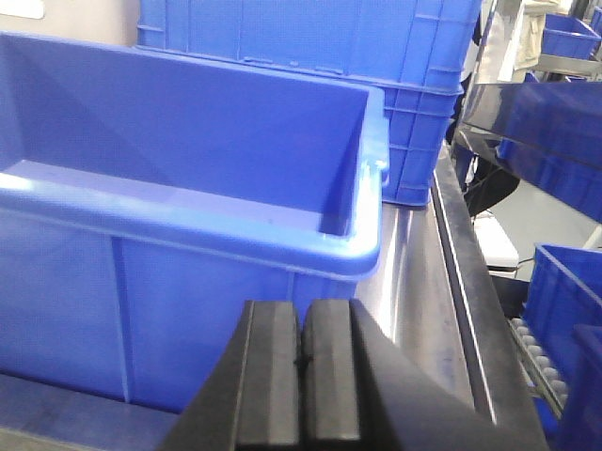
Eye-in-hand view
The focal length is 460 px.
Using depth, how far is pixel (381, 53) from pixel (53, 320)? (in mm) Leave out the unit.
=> 456
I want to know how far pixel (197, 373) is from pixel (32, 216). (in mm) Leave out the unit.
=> 136
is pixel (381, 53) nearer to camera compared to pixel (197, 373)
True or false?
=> false
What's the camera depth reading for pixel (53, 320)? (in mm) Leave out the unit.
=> 297
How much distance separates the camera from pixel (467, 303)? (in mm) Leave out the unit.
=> 450
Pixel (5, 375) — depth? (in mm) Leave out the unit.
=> 323
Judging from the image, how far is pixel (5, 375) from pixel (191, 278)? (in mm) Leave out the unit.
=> 172
